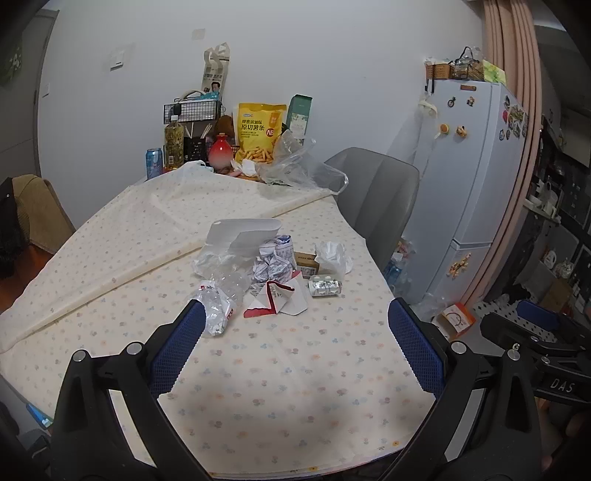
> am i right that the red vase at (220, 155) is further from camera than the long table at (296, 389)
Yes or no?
Yes
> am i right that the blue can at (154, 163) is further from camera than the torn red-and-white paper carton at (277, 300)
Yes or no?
Yes
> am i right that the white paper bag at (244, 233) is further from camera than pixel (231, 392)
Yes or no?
Yes
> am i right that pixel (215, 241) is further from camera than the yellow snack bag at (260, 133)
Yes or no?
No
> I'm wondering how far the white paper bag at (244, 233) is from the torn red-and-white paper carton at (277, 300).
About 9.5 cm
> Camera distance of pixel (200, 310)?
About 10.3 cm
